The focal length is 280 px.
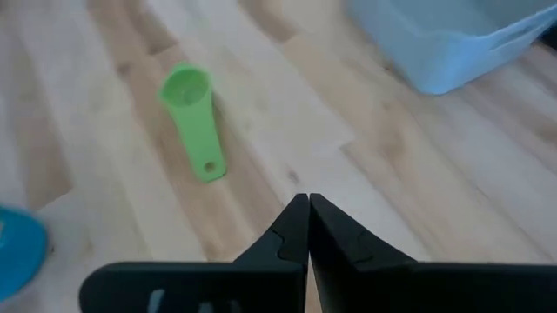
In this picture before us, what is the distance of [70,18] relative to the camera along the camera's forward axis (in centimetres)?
39.1

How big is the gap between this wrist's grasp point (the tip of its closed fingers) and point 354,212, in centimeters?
14.8

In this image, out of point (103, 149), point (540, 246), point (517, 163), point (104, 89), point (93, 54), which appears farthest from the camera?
point (93, 54)

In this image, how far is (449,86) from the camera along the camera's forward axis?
0.879 feet

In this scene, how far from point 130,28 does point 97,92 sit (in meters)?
0.105

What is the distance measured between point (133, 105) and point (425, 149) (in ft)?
1.019

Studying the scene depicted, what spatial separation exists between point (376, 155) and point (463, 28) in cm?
18.5

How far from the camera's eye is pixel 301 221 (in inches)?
3.12

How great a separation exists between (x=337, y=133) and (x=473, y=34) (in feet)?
0.628

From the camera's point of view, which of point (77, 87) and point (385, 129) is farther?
point (77, 87)

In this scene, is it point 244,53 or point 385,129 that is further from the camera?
point 244,53

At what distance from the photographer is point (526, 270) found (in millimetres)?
34

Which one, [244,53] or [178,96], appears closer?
[178,96]

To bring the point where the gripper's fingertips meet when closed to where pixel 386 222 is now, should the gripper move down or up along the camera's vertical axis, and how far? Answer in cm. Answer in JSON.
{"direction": "down", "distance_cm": 3.5}

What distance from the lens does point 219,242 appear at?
24.5 cm

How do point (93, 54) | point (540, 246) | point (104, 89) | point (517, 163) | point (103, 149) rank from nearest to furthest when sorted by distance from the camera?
point (540, 246) → point (517, 163) → point (103, 149) → point (104, 89) → point (93, 54)

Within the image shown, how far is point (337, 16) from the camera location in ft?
1.122

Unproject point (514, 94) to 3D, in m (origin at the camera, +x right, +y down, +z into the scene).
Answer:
(0.230, -0.064, 0.275)

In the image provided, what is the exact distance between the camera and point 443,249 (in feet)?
0.740

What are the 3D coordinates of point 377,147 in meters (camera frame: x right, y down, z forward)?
(0.091, -0.011, 0.267)

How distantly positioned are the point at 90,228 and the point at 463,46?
1.169 ft

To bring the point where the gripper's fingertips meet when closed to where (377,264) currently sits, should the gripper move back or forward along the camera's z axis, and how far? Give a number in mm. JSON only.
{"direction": "back", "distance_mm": 52}

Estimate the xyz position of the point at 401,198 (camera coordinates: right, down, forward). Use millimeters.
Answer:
(105, 35, 245)

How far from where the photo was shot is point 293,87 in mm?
305

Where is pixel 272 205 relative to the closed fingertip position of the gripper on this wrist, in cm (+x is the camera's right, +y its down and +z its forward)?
(-1.8, 2.4, 14.5)

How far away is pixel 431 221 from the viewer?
0.771ft

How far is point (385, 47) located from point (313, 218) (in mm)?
272
